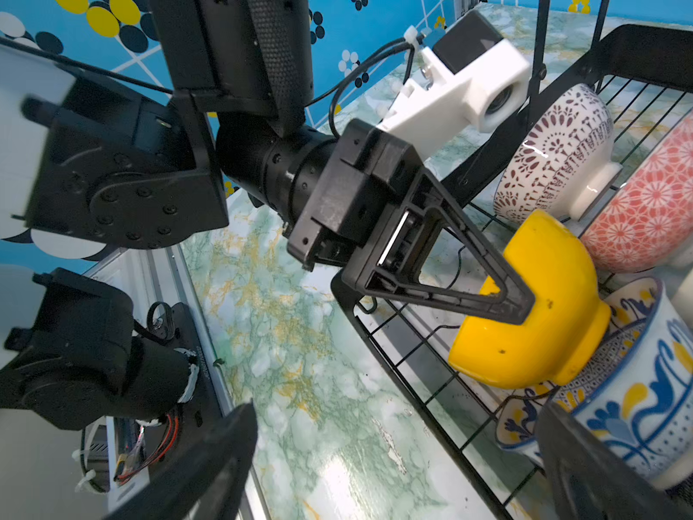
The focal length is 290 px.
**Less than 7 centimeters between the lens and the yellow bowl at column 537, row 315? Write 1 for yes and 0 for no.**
0

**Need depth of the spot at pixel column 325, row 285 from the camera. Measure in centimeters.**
34

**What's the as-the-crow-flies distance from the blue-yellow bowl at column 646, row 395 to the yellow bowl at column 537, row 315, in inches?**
2

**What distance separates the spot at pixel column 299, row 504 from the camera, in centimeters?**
24

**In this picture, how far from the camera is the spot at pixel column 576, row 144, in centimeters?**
18

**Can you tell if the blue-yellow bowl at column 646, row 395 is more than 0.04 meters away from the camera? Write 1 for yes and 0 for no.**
1

